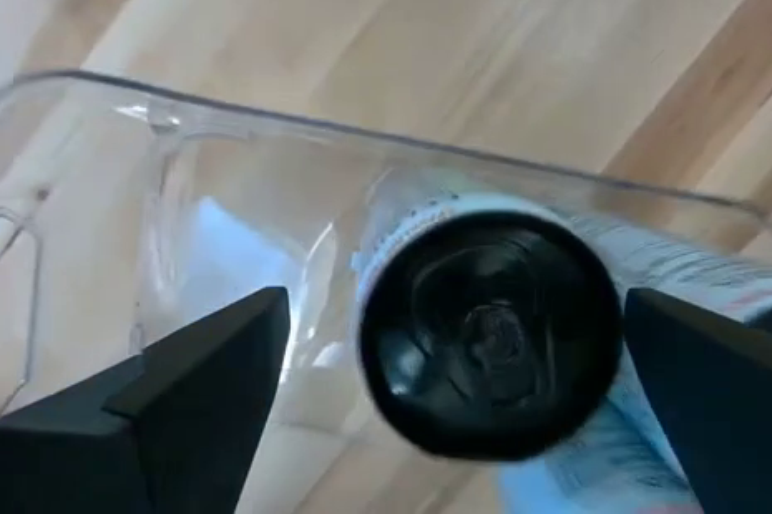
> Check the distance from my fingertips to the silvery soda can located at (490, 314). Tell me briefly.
The silvery soda can located at (490, 314) is located 0.6 cm from the end effector's fingertips.
